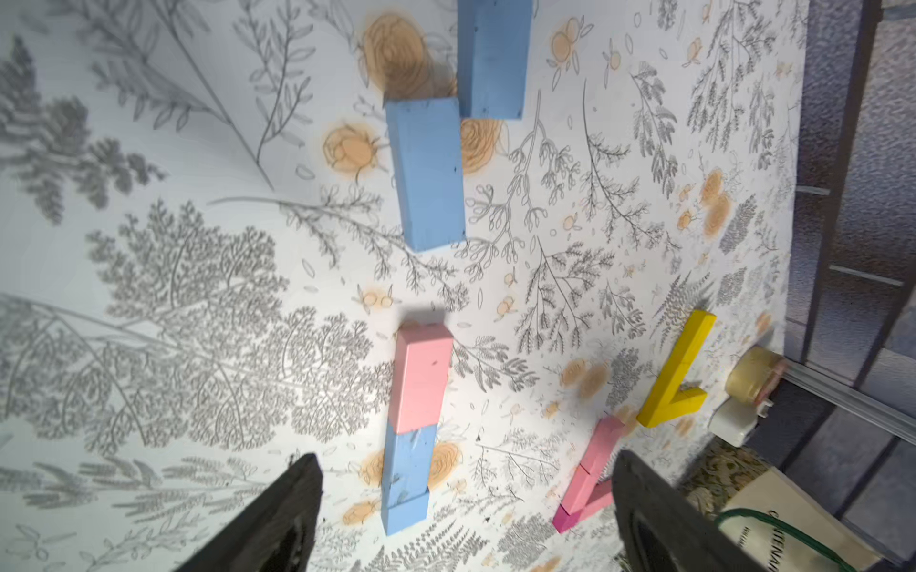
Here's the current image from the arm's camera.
In the pointing direction, the distance still to close between the jaws and the pink block seen at (x=424, y=342) is 8.1 cm.
The approach depth from the fingertips to the blue brick seen at (x=408, y=449) is about 7.3 cm.
The light blue block seen at (x=424, y=122) is located 11.9 cm from the end effector's fingertips.
The sideways correction needed to align the end effector with the blue brick seen at (x=408, y=449) is 3.4 cm to the left.
Relative to the jaws, the side-to-side position of the pink block seen at (x=424, y=342) is 2.0 cm to the left.
